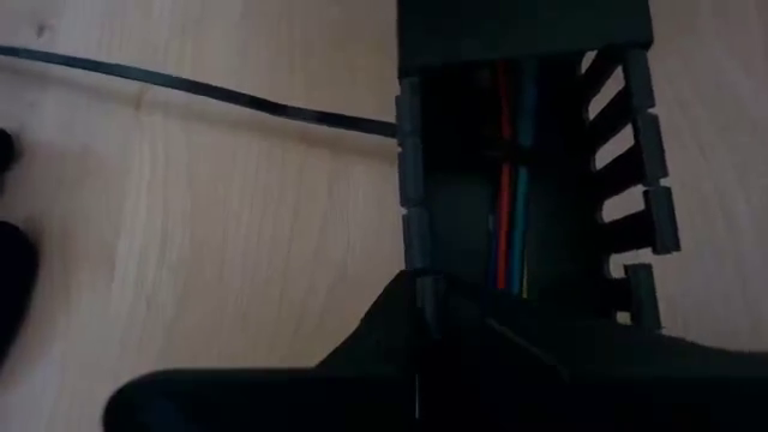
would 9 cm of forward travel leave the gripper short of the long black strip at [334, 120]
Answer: no
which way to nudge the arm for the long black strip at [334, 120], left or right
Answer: left
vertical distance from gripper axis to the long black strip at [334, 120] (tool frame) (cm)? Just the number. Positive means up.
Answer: 4.2
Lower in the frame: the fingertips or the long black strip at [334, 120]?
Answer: the fingertips
